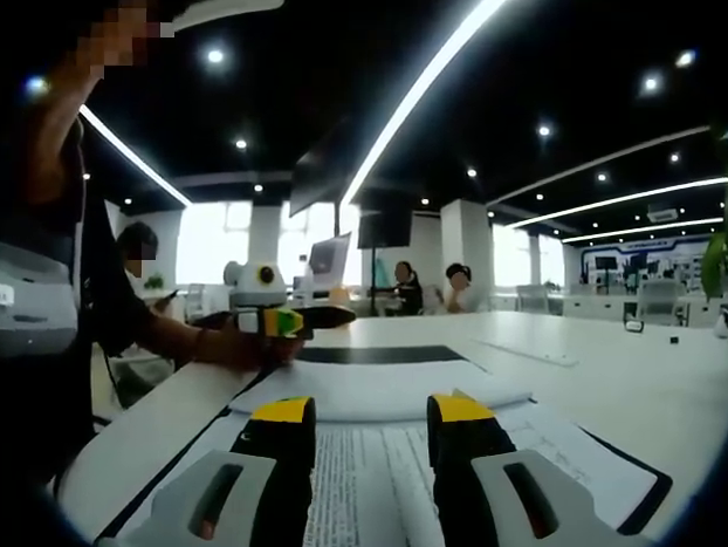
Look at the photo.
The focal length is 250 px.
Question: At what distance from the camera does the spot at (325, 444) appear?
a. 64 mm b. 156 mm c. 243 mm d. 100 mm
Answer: b

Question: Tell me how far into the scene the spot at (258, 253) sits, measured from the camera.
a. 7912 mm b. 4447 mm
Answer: b

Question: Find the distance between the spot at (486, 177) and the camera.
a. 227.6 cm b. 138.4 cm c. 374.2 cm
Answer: c

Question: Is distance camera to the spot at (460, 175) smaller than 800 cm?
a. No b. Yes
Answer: b

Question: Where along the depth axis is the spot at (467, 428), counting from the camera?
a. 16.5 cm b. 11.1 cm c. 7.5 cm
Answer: c

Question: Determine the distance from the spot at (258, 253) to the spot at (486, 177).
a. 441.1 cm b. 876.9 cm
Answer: a

